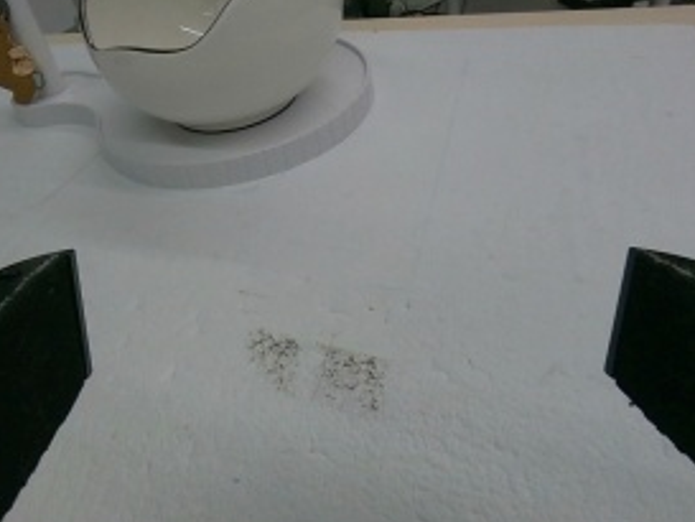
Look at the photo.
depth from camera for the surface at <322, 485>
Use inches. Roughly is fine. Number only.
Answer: 6
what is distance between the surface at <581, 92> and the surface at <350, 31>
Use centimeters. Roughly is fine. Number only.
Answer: 18
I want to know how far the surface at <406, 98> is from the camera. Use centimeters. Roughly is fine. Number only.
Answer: 32
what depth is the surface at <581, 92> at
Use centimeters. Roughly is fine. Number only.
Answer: 30
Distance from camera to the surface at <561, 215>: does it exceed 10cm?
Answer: Yes.
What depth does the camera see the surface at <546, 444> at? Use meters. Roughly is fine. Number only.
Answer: 0.16
